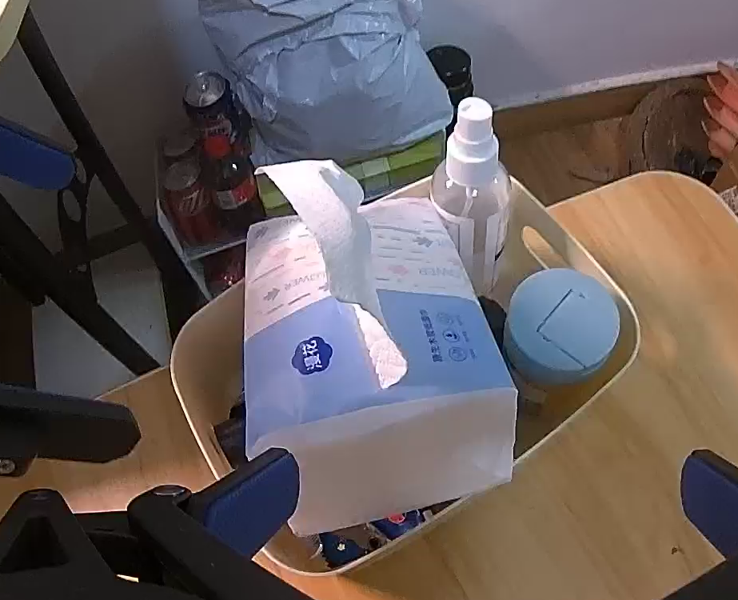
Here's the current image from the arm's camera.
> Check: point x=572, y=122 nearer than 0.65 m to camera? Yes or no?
no
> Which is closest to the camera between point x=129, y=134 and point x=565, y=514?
point x=565, y=514
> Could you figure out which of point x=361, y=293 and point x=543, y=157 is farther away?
point x=543, y=157
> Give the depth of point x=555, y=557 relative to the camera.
0.246 m
